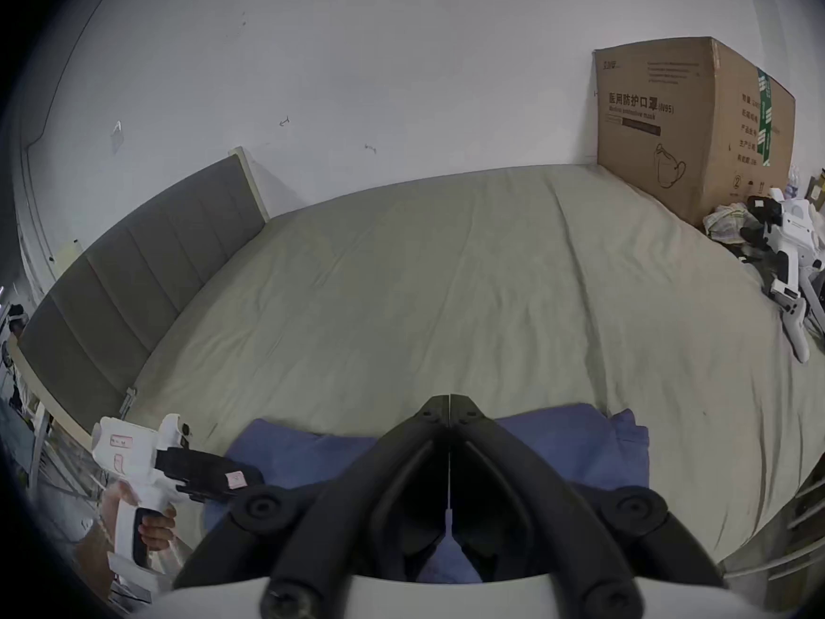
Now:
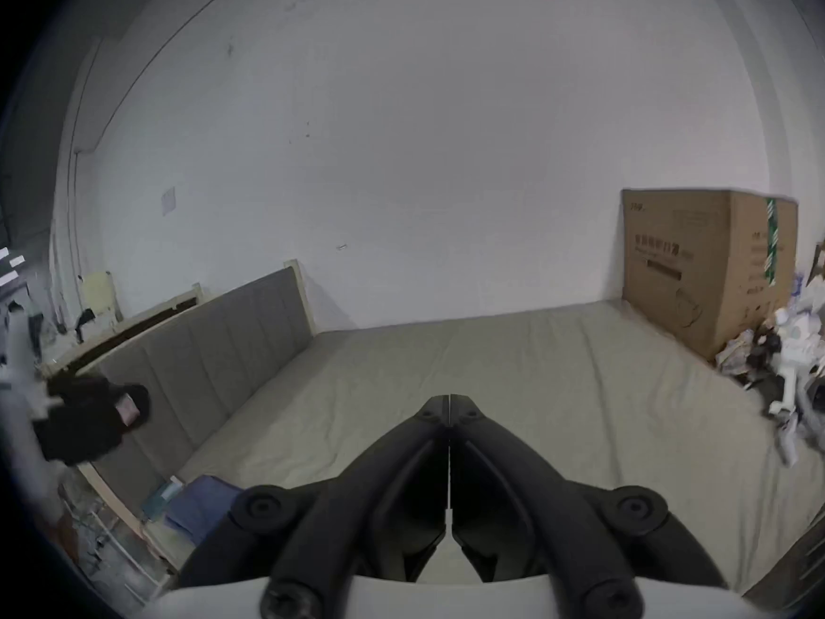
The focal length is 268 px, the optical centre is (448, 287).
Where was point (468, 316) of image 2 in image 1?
[424, 178]
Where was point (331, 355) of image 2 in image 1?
[279, 234]
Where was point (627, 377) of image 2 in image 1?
[598, 223]
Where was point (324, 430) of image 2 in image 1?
[257, 299]
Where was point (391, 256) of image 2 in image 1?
[337, 123]
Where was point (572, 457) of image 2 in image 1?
[526, 297]
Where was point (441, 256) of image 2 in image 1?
[389, 115]
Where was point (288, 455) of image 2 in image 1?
[220, 332]
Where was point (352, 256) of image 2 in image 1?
[296, 131]
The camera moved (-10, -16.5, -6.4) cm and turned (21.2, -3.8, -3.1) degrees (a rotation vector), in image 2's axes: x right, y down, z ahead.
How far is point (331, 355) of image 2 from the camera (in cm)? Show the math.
Match in image 1: (279, 234)
Lens distortion: too large to triangulate
Depth ≈ 97.9 cm
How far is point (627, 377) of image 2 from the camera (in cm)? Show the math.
Match in image 1: (598, 223)
Lens distortion: too large to triangulate
Depth ≈ 59.3 cm
